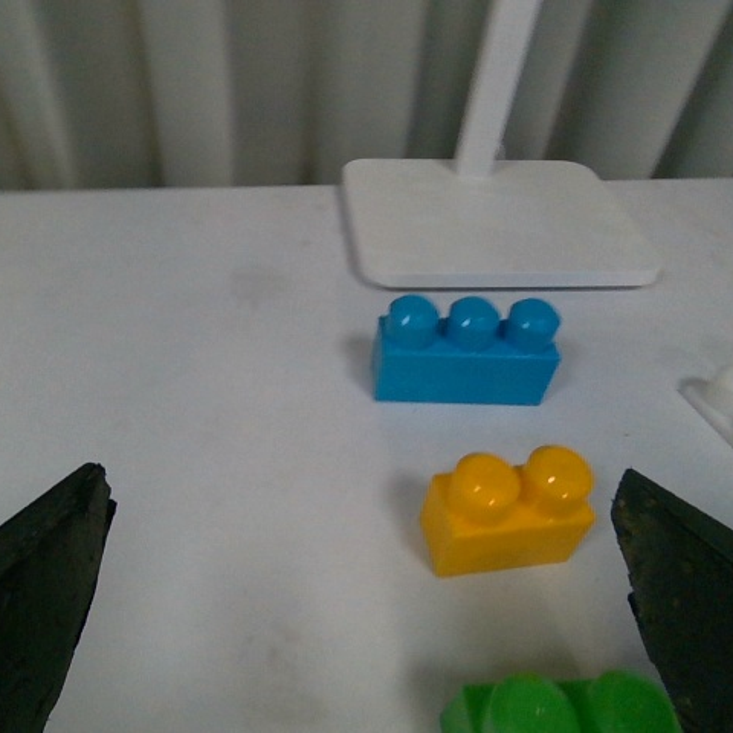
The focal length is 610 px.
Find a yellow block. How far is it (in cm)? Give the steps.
Position in the image: (492, 515)
Edges: (420, 519), (585, 500)
Apparent span = sqrt((585 - 420)^2 + (519 - 500)^2) = 166 px
Real span: about 7.3 cm
Distance from the camera = focal length * real span / apparent span = 610 * 7.3 / 166 = 26.8 cm
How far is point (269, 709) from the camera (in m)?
0.238
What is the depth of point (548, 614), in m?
0.267
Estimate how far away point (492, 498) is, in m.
0.244
